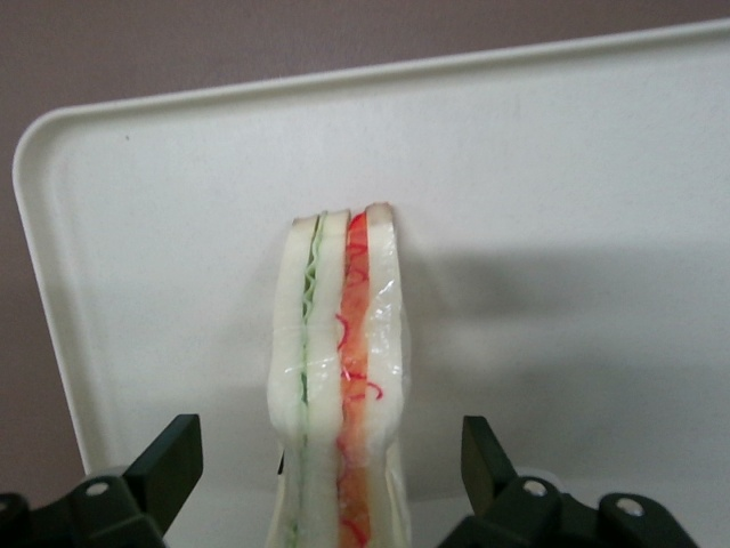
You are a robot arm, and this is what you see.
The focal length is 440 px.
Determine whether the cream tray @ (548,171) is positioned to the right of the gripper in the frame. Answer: yes
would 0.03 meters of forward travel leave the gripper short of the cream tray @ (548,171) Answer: yes
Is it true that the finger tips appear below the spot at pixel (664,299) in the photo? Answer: yes
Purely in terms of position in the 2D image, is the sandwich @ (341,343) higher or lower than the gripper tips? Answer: higher
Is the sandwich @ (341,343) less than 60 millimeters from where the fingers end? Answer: yes
